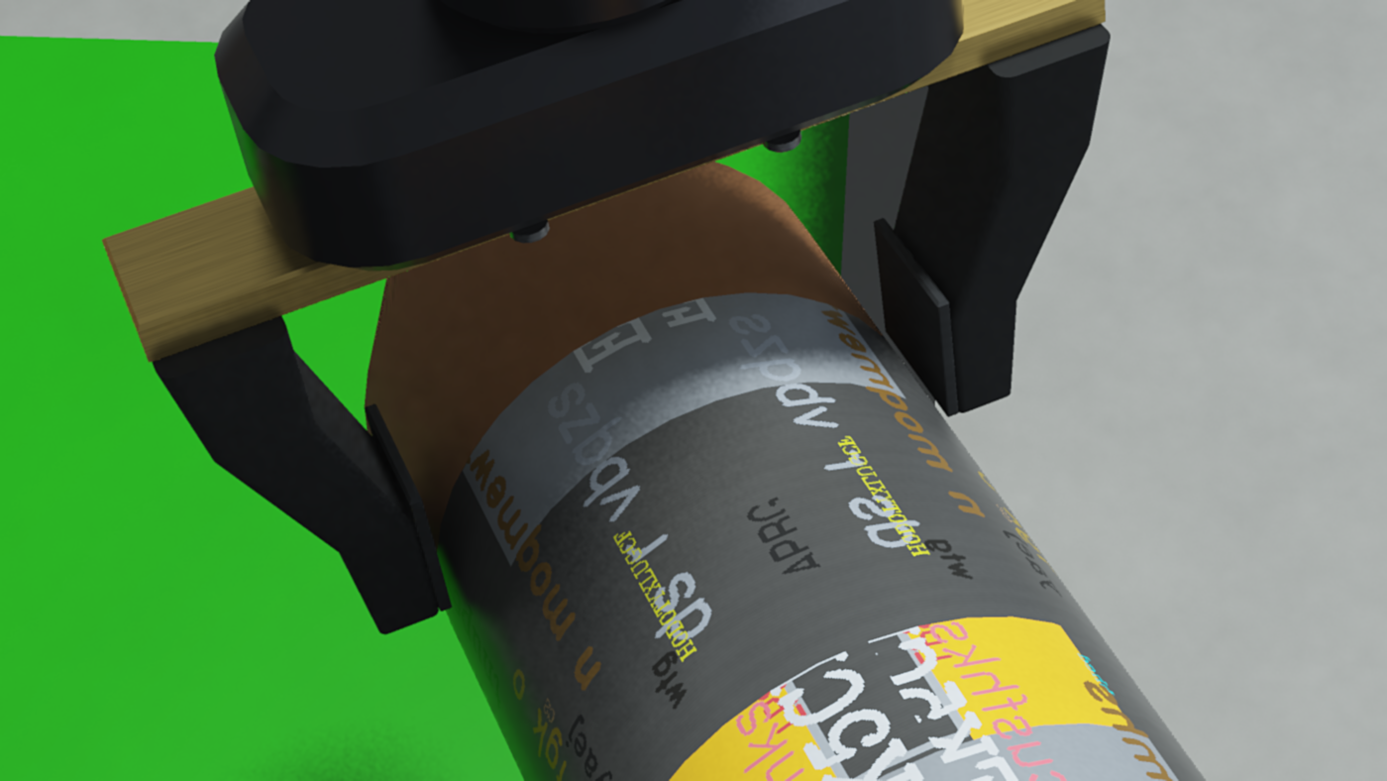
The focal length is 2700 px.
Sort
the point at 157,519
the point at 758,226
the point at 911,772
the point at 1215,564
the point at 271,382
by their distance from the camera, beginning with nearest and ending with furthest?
the point at 911,772 → the point at 271,382 → the point at 758,226 → the point at 157,519 → the point at 1215,564

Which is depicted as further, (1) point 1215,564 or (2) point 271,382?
(1) point 1215,564

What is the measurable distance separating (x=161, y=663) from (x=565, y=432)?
405mm

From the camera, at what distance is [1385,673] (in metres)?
1.74

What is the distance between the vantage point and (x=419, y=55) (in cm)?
31.8

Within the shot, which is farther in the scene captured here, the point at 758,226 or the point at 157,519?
the point at 157,519

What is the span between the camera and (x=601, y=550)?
34.6cm

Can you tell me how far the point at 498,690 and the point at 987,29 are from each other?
0.357ft

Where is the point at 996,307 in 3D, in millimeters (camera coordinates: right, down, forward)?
(42, -12, 379)

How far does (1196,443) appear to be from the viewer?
1.85m

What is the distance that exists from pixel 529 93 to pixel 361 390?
1.581ft

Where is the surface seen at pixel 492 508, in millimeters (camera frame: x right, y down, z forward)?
(-27, 16, 365)

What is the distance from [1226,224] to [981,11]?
64.70 inches

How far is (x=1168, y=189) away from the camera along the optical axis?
6.485 ft

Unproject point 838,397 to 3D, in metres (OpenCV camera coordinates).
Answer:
(0.019, 0.001, 0.358)

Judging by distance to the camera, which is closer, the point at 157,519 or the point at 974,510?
the point at 974,510

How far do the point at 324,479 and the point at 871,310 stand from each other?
8.66 inches

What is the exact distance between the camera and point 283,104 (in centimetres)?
31.5

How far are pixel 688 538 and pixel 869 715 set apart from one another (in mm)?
39

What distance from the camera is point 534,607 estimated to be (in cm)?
35.3

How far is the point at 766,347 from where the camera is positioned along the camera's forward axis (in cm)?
36.4

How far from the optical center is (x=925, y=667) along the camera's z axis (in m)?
0.32

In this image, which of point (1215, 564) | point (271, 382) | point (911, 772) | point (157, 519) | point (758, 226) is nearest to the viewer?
point (911, 772)
